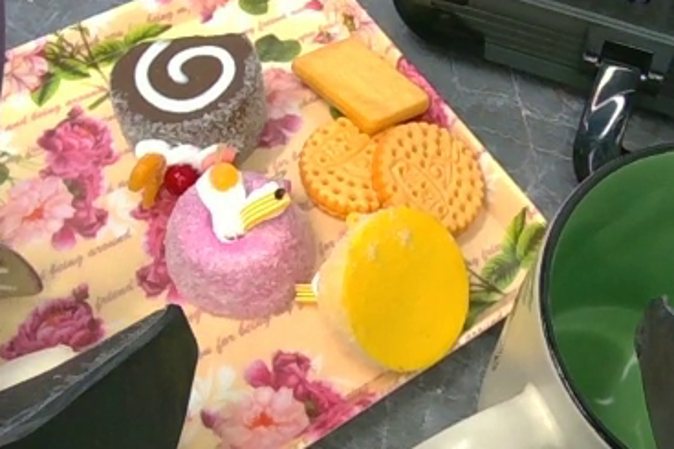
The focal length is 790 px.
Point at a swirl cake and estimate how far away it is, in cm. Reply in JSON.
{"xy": [185, 85], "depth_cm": 30.3}
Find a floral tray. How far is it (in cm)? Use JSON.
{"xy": [279, 393], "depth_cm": 28.3}
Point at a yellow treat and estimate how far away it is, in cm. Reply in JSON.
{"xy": [343, 68], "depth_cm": 34.2}
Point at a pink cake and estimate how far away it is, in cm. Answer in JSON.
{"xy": [235, 277], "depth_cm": 27.8}
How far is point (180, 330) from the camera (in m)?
0.14
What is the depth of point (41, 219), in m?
0.31
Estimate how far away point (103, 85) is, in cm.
34.5
